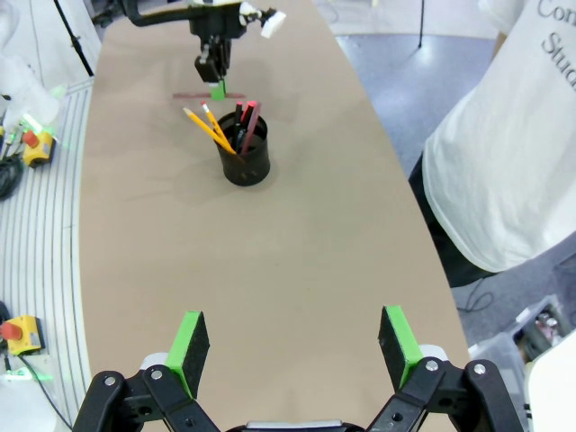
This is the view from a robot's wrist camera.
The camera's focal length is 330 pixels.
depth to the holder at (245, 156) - 18.4 inches
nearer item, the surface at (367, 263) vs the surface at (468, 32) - The surface at (367, 263)
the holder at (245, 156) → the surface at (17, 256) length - 26.4 inches
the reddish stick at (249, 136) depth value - 18.8 inches
